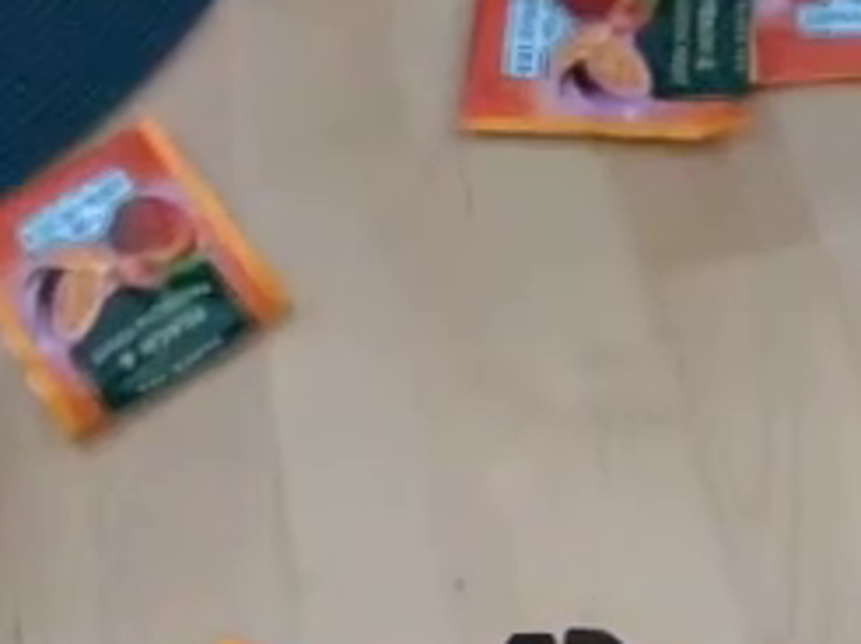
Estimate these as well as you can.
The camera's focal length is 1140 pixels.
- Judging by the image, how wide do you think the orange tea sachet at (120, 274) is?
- 0.064 meters.
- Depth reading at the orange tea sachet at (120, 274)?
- 0.288 meters.
